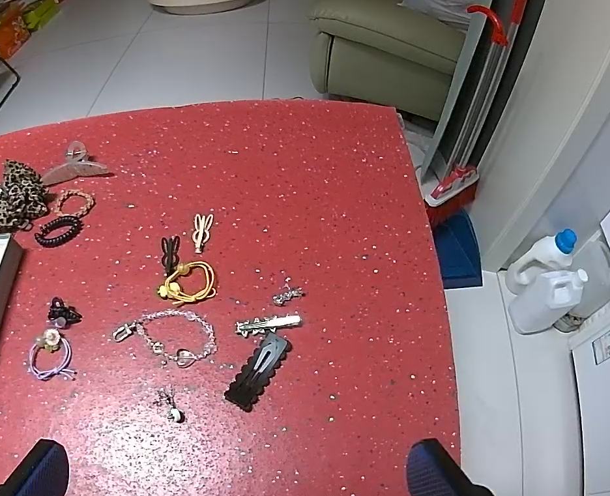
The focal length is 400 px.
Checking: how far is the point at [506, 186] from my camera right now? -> 0.99 m
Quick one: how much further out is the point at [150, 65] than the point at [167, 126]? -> 1.15 m
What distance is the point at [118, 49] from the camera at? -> 1.85 m
